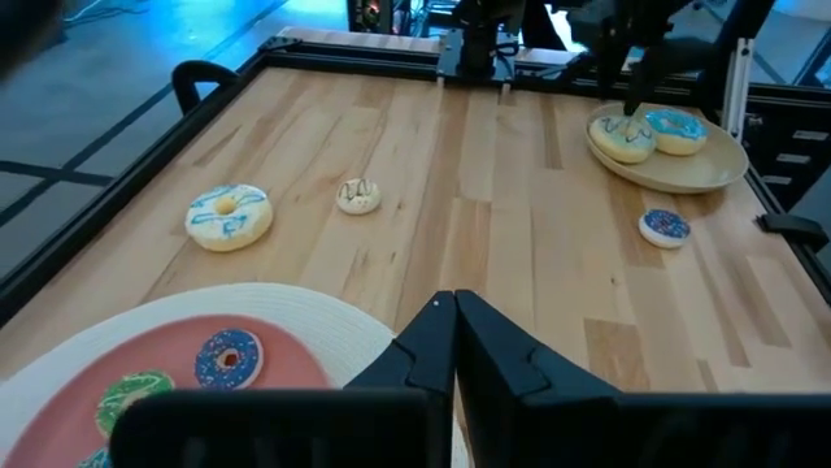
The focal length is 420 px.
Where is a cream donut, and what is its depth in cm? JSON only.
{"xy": [229, 219], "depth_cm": 41.0}
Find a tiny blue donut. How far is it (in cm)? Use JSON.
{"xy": [229, 358], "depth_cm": 30.9}
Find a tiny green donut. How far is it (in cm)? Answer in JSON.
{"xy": [143, 384], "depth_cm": 29.3}
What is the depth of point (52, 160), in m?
2.16
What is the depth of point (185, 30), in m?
3.54
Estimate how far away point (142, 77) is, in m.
2.88
